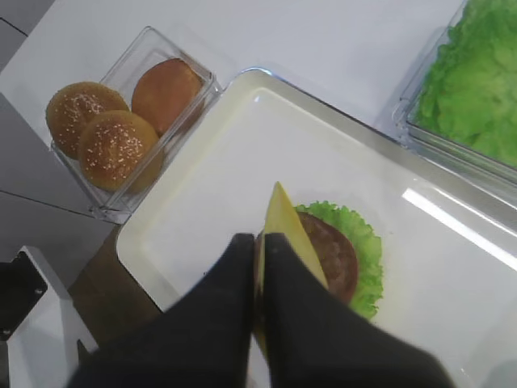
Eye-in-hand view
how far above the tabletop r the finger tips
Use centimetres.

Roughly 24.3 centimetres

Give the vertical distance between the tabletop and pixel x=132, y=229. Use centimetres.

Roughly 2.2 centimetres

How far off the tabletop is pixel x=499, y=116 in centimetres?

Roughly 4.1 centimetres

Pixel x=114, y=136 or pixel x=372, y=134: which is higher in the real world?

Pixel x=114, y=136

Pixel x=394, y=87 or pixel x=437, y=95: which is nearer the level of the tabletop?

Pixel x=394, y=87

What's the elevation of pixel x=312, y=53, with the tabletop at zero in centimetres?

Roughly 0.0 centimetres

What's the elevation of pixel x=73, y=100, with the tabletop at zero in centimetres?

Roughly 7.1 centimetres

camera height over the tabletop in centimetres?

Roughly 35.6 centimetres

